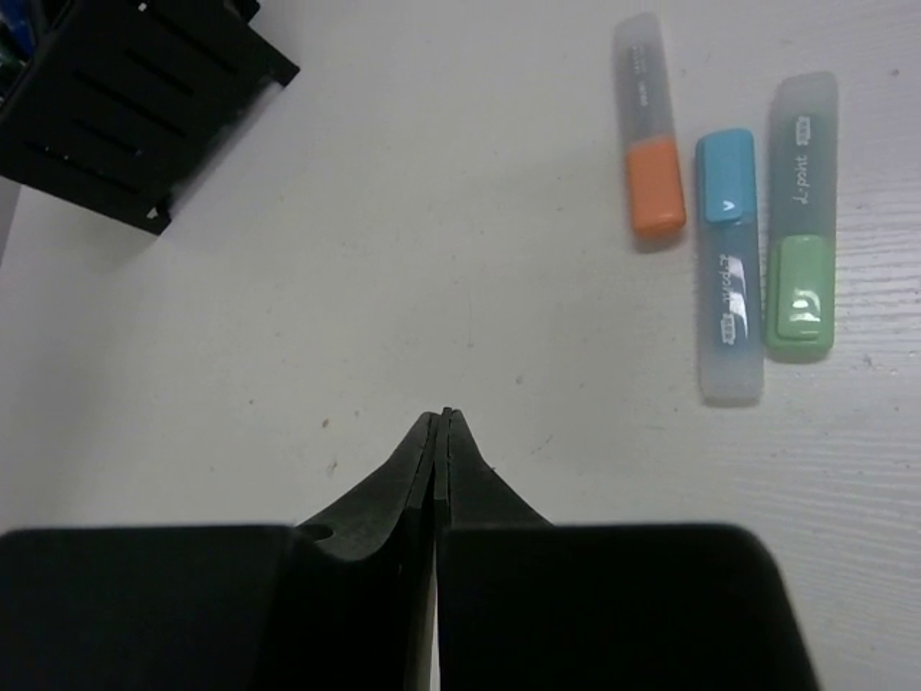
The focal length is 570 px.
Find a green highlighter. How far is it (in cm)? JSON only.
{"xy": [803, 118], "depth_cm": 23.0}
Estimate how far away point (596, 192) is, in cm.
28.3
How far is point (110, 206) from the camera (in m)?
0.435
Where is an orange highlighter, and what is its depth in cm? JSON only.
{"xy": [654, 172], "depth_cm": 25.1}
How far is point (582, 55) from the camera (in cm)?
30.3
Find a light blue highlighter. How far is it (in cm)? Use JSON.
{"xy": [727, 193], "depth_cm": 23.5}
